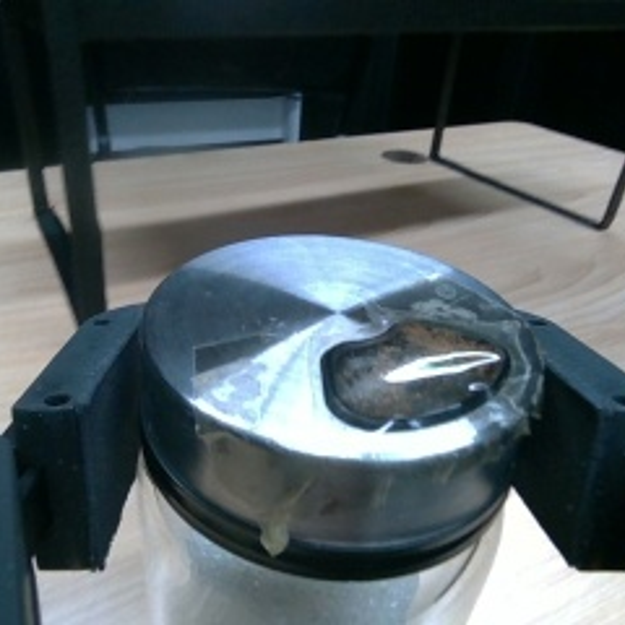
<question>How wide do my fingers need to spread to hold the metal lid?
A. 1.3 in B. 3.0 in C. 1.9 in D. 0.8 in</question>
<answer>C.</answer>
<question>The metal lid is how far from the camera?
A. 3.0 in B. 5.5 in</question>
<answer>A.</answer>
